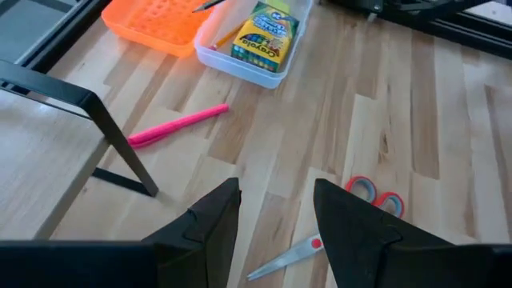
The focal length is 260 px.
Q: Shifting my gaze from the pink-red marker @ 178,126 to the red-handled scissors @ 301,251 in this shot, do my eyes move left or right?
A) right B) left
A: A
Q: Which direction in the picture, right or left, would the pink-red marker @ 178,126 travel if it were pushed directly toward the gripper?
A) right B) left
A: A
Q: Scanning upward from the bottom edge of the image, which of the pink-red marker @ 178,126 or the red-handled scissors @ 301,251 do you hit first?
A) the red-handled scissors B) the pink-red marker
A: A
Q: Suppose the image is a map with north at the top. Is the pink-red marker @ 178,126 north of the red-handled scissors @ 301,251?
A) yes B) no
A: A
